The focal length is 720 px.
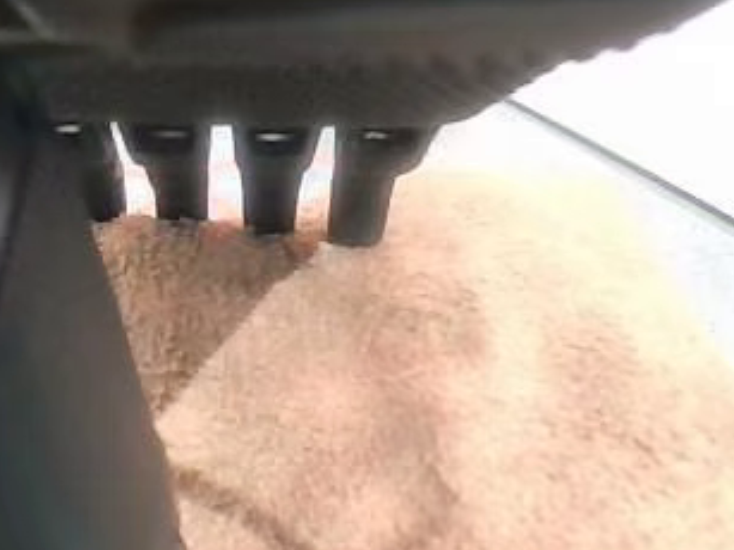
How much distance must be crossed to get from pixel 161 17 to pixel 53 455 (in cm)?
3.5

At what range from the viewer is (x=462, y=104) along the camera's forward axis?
0.299 feet

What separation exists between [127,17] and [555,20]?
3.3cm

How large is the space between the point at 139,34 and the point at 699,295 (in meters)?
0.224

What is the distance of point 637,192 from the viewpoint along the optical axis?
275 mm

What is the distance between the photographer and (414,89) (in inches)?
3.32

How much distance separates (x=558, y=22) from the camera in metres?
0.062

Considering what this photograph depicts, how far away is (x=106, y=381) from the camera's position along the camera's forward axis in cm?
5.9

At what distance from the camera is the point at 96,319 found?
5.9 centimetres

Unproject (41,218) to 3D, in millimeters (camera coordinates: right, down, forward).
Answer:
(-25, -4, 52)

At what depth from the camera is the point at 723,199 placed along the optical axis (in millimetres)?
275

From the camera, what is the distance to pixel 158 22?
0.174 feet

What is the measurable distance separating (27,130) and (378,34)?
0.094 feet

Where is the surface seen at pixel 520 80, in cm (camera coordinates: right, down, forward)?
(1.5, -2.0, 8.2)
